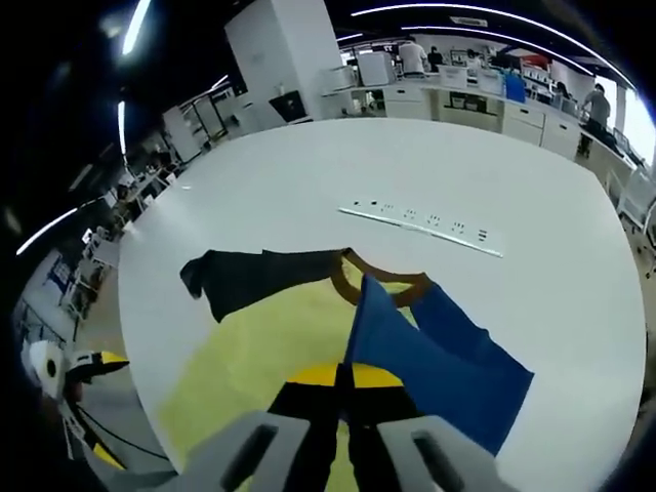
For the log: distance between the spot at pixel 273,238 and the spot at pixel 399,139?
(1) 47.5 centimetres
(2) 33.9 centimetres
1

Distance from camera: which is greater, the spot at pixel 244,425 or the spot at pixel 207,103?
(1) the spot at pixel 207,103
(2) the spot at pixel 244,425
1

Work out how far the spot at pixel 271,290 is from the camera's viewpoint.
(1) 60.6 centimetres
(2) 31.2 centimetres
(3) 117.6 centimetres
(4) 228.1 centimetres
2

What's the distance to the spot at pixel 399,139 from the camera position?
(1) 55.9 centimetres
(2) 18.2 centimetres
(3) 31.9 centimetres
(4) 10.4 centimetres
1

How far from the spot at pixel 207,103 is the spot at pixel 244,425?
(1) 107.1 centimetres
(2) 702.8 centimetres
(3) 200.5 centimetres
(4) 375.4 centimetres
2

